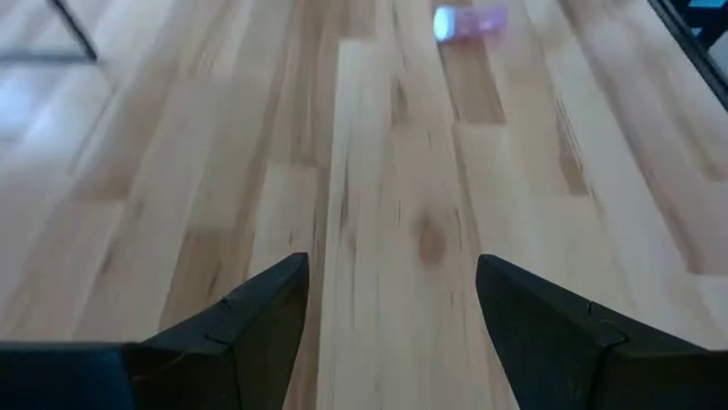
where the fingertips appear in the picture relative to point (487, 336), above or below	above
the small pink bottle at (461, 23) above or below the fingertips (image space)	above
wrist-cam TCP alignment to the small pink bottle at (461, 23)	72mm to the right, 98mm up
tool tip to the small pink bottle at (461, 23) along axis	259mm
